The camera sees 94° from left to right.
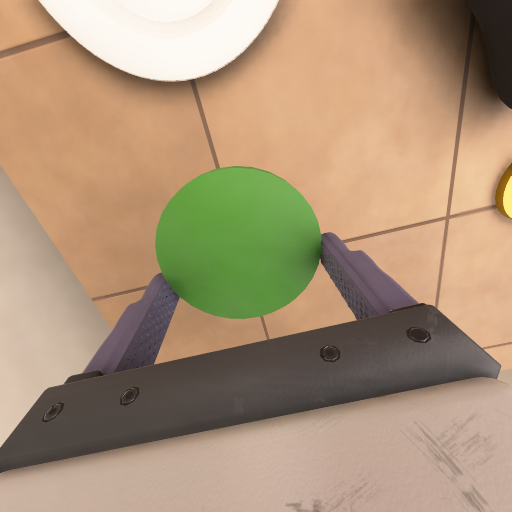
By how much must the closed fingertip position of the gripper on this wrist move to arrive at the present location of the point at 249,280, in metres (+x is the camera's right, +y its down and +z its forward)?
(0.003, 0.008, -0.006)

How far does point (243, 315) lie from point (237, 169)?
9.2 centimetres

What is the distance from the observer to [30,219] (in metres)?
0.50

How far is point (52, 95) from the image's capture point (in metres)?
0.23

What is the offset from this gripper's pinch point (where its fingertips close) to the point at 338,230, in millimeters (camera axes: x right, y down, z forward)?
(110, -39, 146)

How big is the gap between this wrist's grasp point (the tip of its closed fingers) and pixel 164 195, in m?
0.17

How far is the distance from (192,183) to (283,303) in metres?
0.09

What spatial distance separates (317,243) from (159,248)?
90 millimetres

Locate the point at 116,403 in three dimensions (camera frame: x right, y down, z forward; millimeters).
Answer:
(-34, 36, 58)

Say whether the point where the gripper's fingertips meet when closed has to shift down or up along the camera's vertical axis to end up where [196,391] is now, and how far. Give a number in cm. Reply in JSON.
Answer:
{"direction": "down", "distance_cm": 2.5}

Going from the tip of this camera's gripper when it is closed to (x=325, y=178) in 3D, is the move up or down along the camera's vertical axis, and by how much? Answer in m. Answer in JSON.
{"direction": "up", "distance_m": 0.095}

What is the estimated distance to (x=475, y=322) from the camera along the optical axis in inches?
14.85

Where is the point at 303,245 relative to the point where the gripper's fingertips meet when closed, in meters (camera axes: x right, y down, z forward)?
(0.034, -0.013, -0.014)

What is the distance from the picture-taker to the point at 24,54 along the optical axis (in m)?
0.21

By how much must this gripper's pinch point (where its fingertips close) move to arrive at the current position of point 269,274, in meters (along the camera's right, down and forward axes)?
(0.015, 0.005, -0.007)

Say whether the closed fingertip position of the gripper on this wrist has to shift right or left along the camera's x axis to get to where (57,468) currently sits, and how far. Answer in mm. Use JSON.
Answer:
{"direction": "left", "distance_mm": 33}

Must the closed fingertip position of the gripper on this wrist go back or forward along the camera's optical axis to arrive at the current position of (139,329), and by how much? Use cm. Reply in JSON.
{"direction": "back", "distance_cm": 4.6}

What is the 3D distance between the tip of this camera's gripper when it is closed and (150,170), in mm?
181

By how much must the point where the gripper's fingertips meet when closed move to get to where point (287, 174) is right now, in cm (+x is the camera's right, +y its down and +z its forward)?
(4.2, -9.8, 11.4)

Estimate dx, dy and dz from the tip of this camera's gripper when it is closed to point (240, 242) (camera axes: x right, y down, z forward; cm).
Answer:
(-0.2, -1.4, -1.7)
